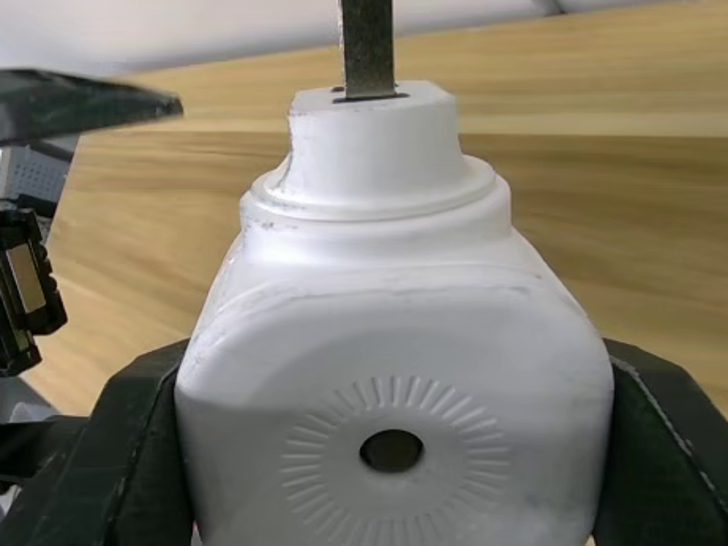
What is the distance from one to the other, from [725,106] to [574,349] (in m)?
0.167

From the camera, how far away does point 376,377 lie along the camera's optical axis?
0.074m

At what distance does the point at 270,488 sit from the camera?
7.9 centimetres

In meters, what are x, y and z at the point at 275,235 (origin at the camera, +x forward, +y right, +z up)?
(0.078, -0.011, 0.005)

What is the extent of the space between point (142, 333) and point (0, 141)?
28.1cm

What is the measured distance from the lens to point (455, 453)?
0.258ft

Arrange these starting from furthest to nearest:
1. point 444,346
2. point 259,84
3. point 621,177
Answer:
point 259,84
point 621,177
point 444,346

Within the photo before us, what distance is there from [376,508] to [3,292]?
0.389ft

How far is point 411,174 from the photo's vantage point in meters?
0.076

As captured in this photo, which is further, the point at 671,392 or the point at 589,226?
the point at 589,226

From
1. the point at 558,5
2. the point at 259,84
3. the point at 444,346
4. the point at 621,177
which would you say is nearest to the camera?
the point at 444,346

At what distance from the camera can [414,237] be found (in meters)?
0.074

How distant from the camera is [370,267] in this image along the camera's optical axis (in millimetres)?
74

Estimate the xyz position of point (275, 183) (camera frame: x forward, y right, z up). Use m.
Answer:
(0.084, -0.012, 0.012)

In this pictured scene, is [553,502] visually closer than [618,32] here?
Yes

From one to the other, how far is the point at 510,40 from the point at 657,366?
20.9 centimetres

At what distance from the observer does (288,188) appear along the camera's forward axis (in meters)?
0.080

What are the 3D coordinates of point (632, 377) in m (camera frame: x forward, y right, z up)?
(0.078, 0.033, -0.013)

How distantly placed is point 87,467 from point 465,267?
0.155 feet

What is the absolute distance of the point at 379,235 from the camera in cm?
7.4

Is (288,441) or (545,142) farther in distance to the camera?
(545,142)

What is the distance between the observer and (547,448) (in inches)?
3.05

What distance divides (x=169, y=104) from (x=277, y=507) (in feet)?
0.244
